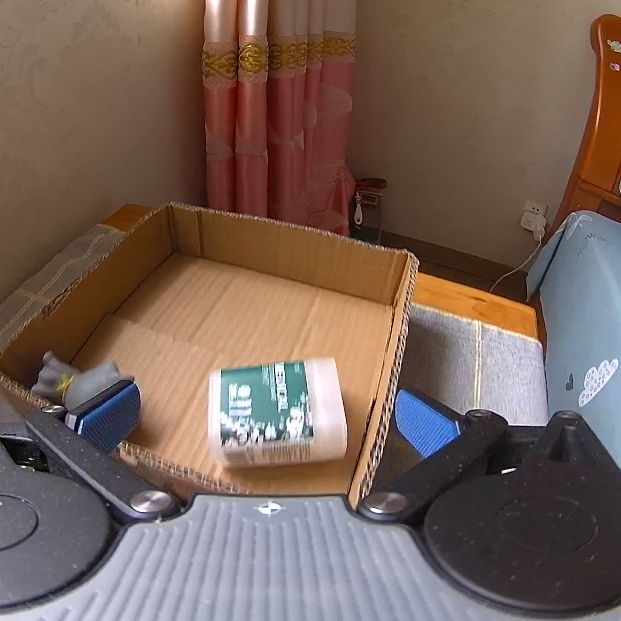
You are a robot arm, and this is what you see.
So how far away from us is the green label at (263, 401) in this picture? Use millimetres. 235 millimetres
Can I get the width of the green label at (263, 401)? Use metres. 0.053 metres
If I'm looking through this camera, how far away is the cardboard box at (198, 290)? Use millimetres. 376 millimetres
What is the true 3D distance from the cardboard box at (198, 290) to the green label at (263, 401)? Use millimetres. 170 millimetres
